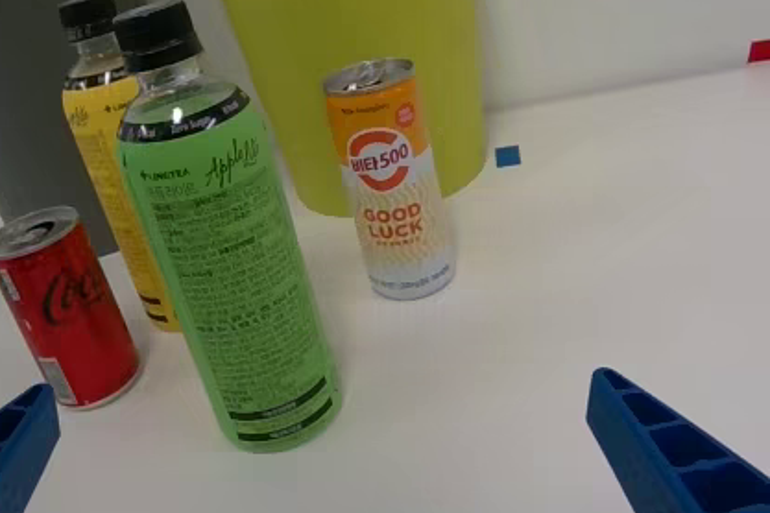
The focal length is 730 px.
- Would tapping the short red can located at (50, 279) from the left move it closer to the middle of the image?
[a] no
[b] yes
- [b] yes
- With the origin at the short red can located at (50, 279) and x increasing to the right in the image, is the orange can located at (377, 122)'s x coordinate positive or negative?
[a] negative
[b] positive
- [b] positive
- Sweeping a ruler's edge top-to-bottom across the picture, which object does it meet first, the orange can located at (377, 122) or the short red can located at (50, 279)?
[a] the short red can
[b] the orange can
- [b] the orange can
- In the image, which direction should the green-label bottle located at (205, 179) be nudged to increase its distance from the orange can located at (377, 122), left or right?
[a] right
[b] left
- [b] left
